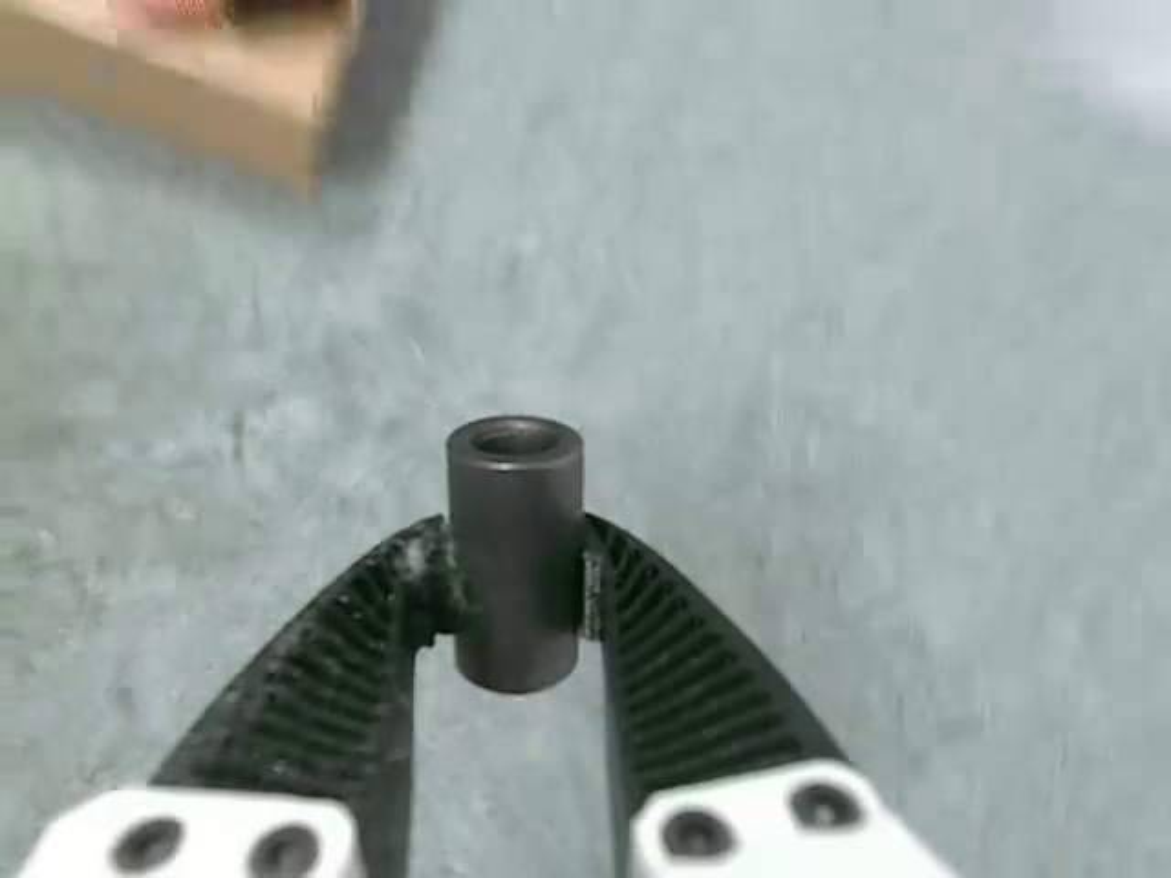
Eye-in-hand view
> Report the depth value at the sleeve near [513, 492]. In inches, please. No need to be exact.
4in
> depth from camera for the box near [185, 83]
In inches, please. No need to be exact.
9in
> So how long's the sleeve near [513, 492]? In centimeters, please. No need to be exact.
4cm
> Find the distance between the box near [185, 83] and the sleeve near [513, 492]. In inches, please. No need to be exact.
7in
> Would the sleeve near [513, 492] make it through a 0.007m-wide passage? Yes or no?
no
